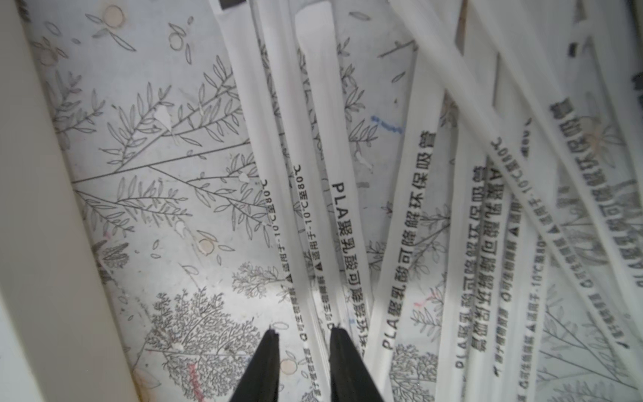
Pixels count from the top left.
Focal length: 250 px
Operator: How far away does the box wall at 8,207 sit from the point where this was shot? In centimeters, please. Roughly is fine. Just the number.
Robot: 8
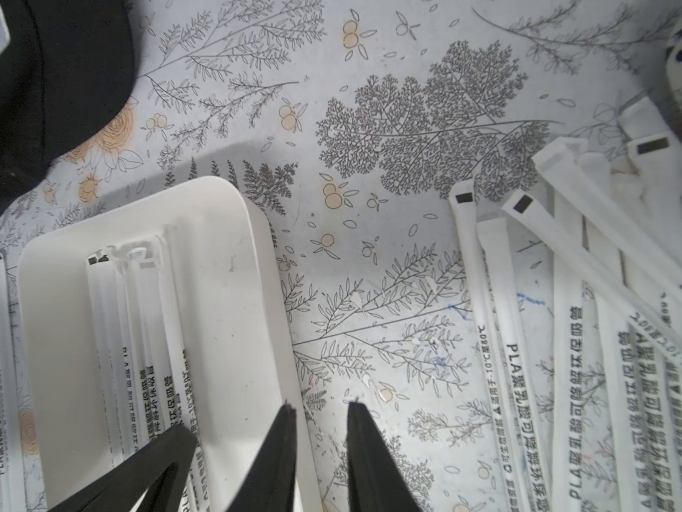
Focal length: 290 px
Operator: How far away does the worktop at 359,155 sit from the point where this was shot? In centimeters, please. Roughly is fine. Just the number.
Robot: 18
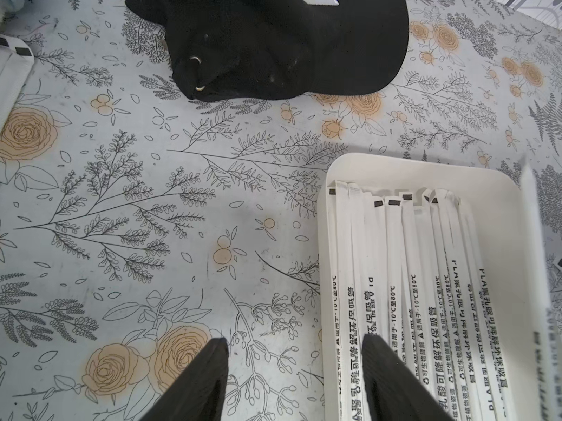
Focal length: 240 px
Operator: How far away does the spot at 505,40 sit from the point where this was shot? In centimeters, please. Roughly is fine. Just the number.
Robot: 32
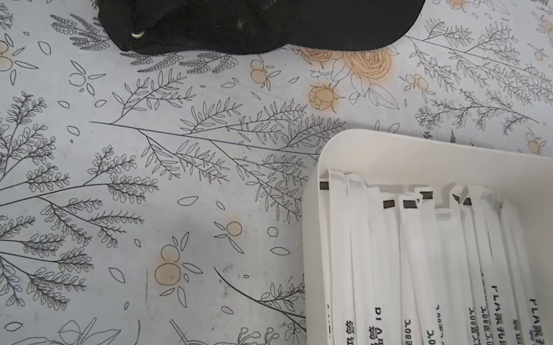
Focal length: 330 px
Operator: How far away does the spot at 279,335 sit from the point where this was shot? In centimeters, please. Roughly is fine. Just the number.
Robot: 17
